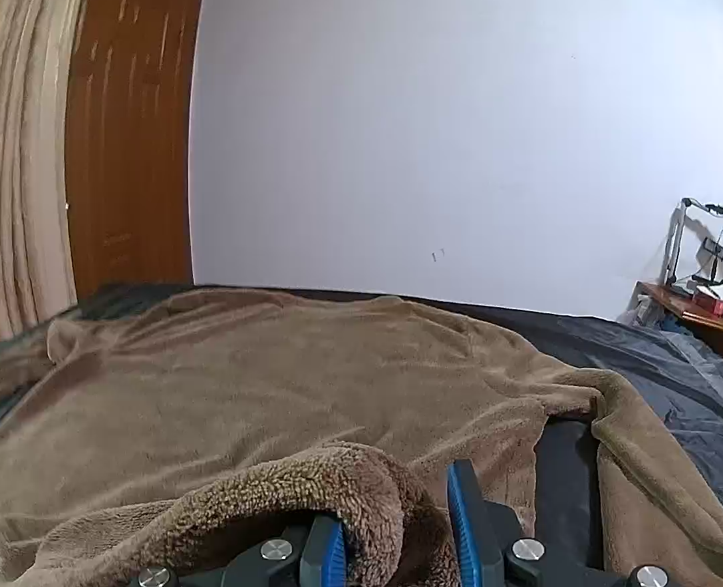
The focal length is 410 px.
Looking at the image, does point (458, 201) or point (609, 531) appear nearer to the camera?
point (609, 531)

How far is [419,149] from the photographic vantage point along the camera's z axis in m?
1.574

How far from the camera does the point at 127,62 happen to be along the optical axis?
1.414m

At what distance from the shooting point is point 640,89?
1268mm

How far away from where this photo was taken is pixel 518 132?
4.788 ft

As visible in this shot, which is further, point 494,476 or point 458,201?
point 458,201

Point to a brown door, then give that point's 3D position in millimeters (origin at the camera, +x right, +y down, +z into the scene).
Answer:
(130, 127), at (-1053, -794, 1549)

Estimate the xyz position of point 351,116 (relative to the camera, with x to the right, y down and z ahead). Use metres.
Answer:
(-0.055, -0.745, 1.609)

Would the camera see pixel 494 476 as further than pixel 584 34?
No

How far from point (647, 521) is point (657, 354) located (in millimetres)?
396

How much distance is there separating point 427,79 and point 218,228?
3.718 ft

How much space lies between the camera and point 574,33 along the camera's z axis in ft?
4.202

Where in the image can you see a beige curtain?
(9, 159)

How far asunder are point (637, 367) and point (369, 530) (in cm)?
50.0

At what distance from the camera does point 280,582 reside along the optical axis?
64 mm

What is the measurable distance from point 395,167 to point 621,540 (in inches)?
62.25

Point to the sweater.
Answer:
(236, 387)

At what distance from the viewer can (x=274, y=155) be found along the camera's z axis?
5.676ft

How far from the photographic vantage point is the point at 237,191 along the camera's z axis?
1.807 metres

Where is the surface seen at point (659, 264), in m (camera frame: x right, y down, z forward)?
(1.252, -0.180, 1.421)
